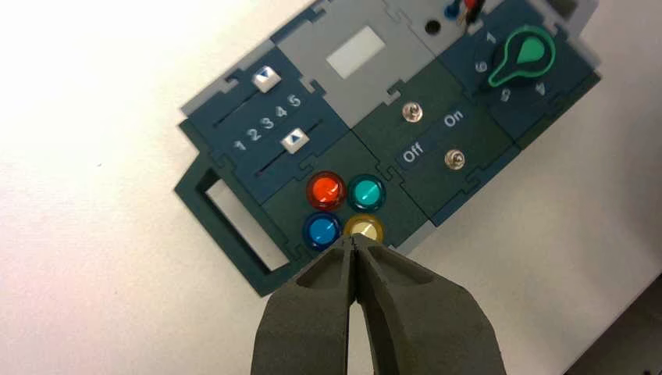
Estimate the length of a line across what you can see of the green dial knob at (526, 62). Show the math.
Actual size: about 3.9 cm
Edge pixels: (503, 50), (546, 72)
Apparent size = sqrt((546 - 503)^2 + (72 - 50)^2) = 48 px
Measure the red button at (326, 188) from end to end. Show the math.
Actual size: about 3.2 cm
Edge pixels: (326, 171), (326, 210)
Apparent size = 210 - 171 = 39 px
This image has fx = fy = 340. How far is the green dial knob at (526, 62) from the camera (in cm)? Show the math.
Distance = focal length * actual size / apparent size = 340 * 3.9 / 48 = 27.6 cm
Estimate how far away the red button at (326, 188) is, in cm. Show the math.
Distance = focal length * actual size / apparent size = 340 * 3.2 / 39 = 27.9 cm
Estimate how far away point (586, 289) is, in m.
0.36
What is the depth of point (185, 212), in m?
0.34
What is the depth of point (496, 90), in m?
0.29
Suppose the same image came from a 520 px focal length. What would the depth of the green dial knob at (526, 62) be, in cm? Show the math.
Distance = focal length * actual size / apparent size = 520 * 3.9 / 48 = 42.2 cm
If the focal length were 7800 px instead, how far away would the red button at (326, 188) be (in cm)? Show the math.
Distance = focal length * actual size / apparent size = 7800 * 3.2 / 39 = 640.0 cm
